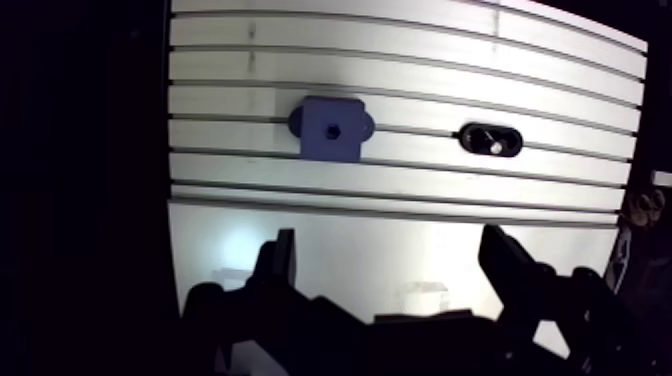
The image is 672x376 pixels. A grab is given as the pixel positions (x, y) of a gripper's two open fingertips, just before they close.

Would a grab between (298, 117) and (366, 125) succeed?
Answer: Yes

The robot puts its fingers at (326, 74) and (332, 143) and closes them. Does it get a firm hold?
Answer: No

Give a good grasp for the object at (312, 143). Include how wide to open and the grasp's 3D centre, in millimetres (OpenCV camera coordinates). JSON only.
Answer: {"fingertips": [[296, 125], [366, 130]], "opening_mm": 90, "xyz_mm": [13, -82, 490]}

